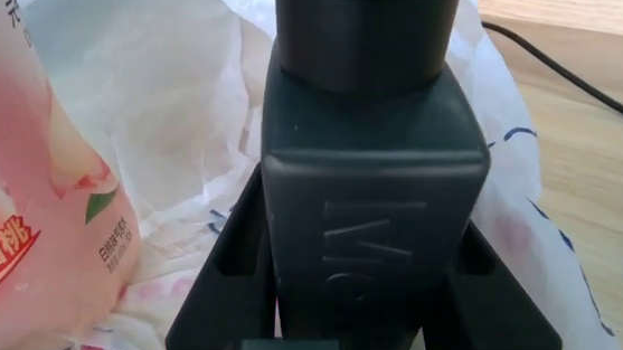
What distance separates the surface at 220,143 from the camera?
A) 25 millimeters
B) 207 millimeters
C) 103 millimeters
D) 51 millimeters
B)
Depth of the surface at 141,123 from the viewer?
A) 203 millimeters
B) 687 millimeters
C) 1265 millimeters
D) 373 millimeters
A)
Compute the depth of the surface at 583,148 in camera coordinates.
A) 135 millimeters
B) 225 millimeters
B)
